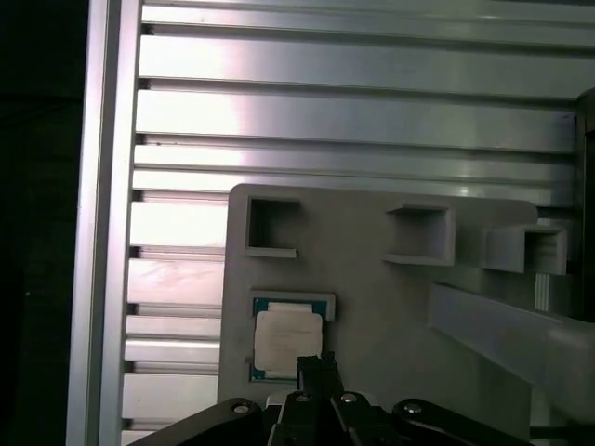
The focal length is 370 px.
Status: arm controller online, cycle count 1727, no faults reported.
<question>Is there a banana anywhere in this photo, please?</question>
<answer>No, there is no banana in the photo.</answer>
<question>How far into the scene is the spot at [80, 93], counting from the camera, in centimetres?</question>
<answer>106.7 cm</answer>
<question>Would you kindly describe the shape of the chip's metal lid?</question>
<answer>It is roughly square with rounded corners.</answer>
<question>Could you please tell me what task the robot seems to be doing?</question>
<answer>Picking or placing a computer chip</answer>
<question>Am I right that the spot at [44, 128] is closer to the camera than the spot at [110, 367], or not? Yes or no?</question>
<answer>no</answer>
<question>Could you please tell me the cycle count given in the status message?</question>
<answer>The cycle count is 1727.</answer>
